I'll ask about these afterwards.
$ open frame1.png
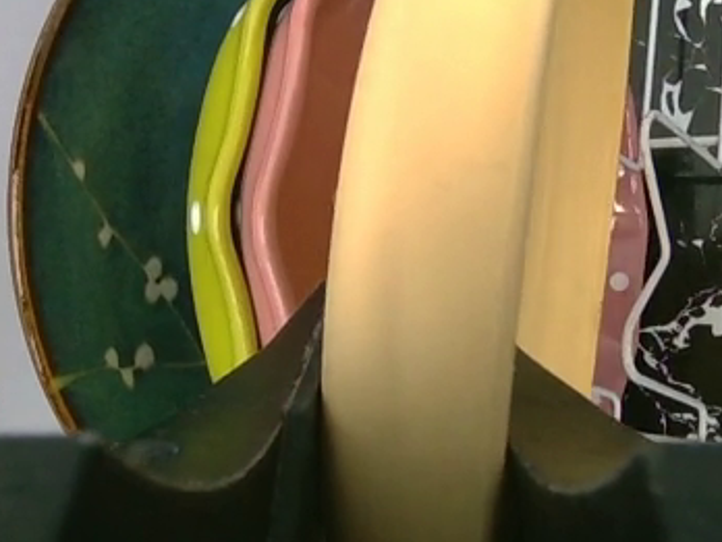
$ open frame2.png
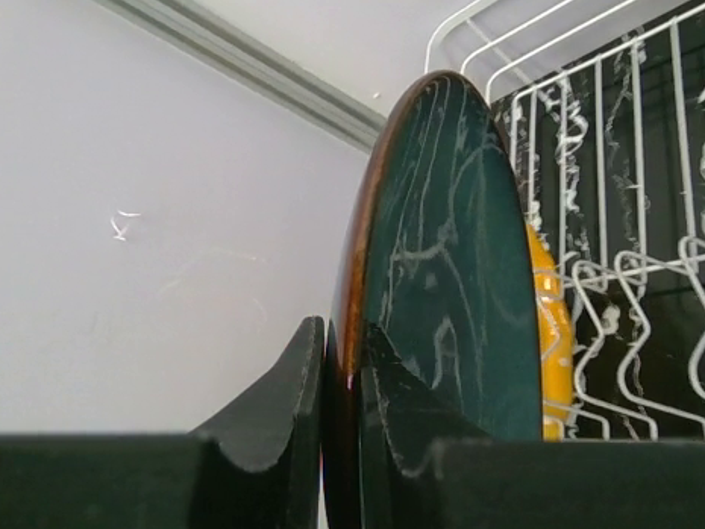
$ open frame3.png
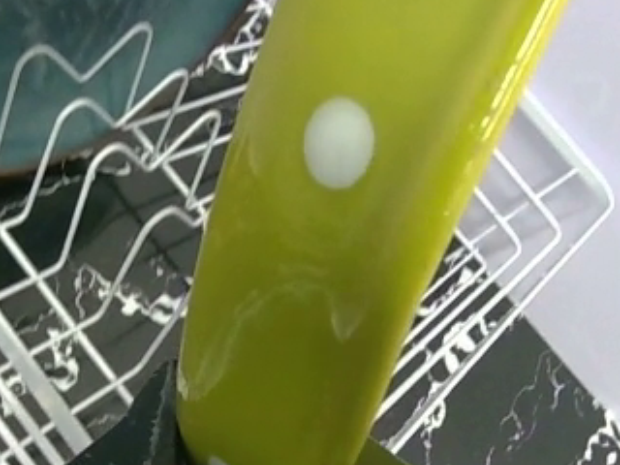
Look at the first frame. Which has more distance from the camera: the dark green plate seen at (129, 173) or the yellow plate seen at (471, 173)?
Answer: the dark green plate
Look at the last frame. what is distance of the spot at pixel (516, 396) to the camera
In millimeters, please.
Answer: 525 millimetres
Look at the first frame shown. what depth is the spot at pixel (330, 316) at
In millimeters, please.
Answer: 77 millimetres
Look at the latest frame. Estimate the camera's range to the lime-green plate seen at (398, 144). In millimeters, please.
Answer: 71 millimetres
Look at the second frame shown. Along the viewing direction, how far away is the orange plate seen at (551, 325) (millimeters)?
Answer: 402 millimetres
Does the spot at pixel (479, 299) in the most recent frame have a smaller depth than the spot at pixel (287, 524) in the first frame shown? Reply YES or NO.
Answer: NO
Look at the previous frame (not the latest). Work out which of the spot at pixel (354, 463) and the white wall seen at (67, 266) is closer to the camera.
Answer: the spot at pixel (354, 463)
